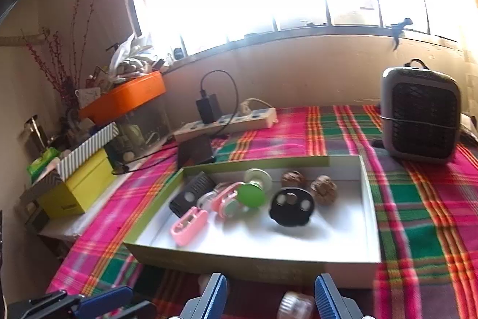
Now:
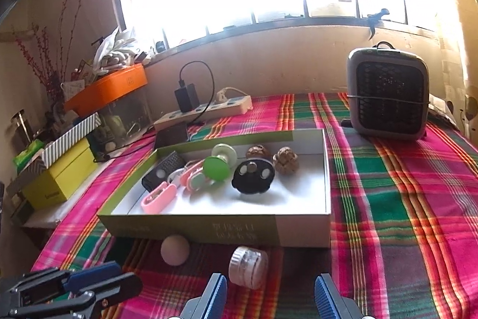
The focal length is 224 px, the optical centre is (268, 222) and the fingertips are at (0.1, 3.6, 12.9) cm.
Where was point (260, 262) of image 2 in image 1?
[308, 309]
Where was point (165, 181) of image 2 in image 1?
[195, 206]
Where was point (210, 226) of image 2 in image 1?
[253, 266]
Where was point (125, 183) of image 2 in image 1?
[150, 205]
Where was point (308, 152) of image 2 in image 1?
[343, 178]
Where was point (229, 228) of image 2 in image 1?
[274, 270]
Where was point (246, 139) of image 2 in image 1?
[279, 162]
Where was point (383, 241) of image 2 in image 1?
[421, 280]
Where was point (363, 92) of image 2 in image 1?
[398, 114]
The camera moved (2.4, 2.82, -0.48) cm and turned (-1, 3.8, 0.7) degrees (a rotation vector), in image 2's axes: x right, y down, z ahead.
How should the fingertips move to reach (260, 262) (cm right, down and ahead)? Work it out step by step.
In image 1: (308, 309)
Lens distortion: too large to triangulate
Depth by eye: about 14.1 cm
Right of the camera = (x - centre x) * depth / focal length = (260 - 268) * 14.1 / 224 = -0.5 cm
Down from the camera = (y - centre y) * depth / focal length = (262 - 222) * 14.1 / 224 = 2.5 cm
From the fingertips = (right, down, depth) - fingertips = (-0.5, 2.5, 14.1) - (0.1, 3.6, 12.9) = (-0.6, -1.1, 1.2) cm
Between the fingers? maybe
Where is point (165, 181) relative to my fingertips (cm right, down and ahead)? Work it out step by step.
In image 1: (195, 206)
Lens distortion: too large to triangulate
Depth by eye: about 26.3 cm
Right of the camera: about -13.3 cm
Down from the camera: about -5.3 cm
From the fingertips = (right, down, depth) - fingertips = (-13.3, -5.3, 26.3) - (0.1, 3.6, 12.9) = (-13.4, -8.9, 13.4) cm
Between the fingers? no
